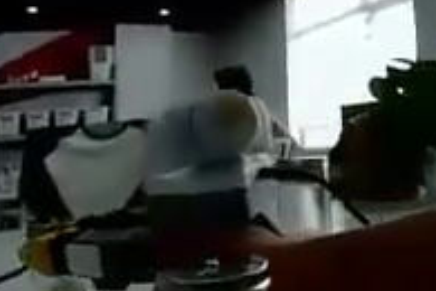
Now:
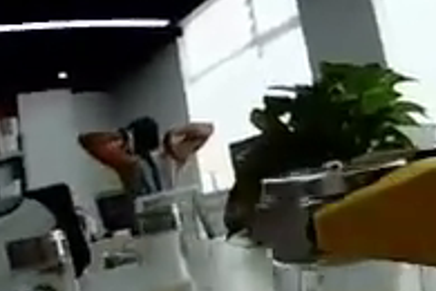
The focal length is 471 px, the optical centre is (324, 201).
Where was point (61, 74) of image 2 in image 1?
[163, 11]
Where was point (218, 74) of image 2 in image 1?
[322, 34]
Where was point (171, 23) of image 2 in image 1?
out of view
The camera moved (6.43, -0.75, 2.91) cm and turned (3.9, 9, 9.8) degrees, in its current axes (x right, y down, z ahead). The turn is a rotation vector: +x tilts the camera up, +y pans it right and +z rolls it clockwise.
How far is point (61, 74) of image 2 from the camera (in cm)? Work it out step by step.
In image 1: (163, 11)
Lens distortion: too large to triangulate
Depth by eye ≈ 472.2 cm
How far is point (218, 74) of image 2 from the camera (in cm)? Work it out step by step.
In image 1: (322, 34)
Lens distortion: too large to triangulate
Depth by eye ≈ 400.4 cm
